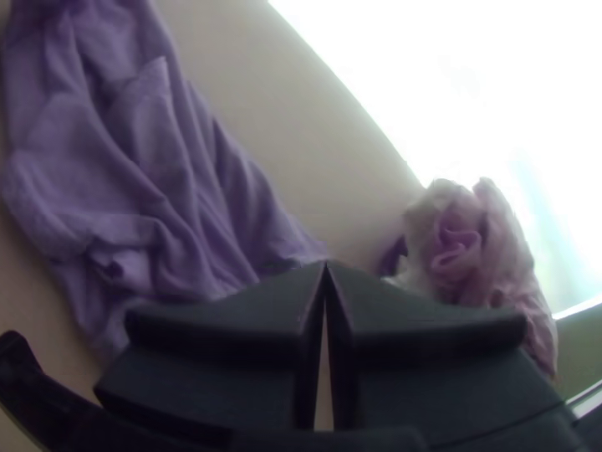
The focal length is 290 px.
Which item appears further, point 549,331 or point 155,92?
point 549,331

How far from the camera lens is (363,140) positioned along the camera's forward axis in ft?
1.243

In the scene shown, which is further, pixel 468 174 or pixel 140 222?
pixel 468 174

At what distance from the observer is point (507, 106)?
0.394 m

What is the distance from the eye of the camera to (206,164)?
199 millimetres

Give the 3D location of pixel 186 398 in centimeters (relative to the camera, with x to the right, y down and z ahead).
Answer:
(-1.7, 2.5, 3.3)

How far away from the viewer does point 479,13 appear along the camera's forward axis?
1.069ft

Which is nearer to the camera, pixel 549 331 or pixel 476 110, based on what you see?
pixel 549 331

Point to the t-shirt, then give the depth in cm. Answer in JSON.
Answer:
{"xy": [118, 168], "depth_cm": 15.6}

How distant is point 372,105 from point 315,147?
19.6cm

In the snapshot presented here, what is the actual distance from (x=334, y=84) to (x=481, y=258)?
1.063 feet

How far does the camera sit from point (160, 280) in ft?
0.506

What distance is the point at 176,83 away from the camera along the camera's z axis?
0.198m

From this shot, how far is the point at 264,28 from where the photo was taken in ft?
1.131

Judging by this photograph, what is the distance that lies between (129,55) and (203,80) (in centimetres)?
8.5

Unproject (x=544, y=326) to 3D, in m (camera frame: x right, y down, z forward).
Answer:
(0.292, 0.137, 0.243)

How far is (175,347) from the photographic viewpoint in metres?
0.042

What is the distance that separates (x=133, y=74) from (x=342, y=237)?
0.807 ft
